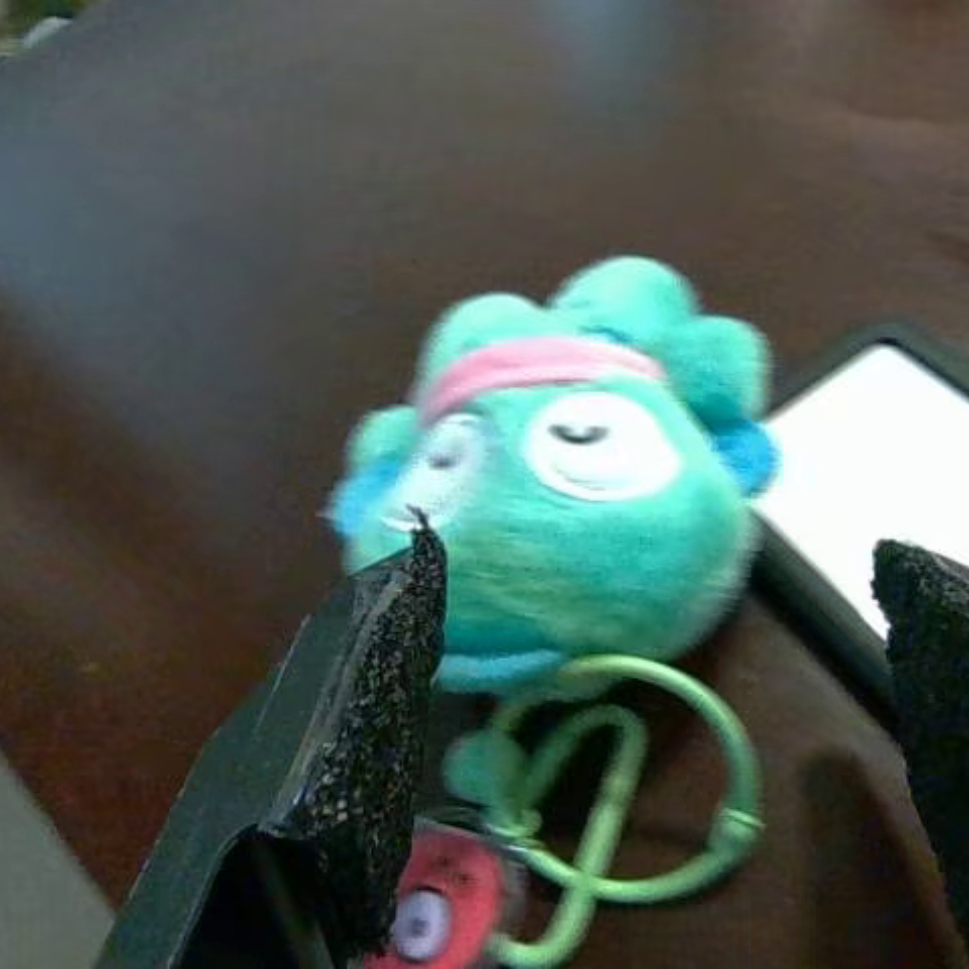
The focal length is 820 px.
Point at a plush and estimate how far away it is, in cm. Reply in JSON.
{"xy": [582, 453], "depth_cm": 12.1}
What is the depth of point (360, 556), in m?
0.126
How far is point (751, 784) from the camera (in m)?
0.121
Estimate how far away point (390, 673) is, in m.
0.083
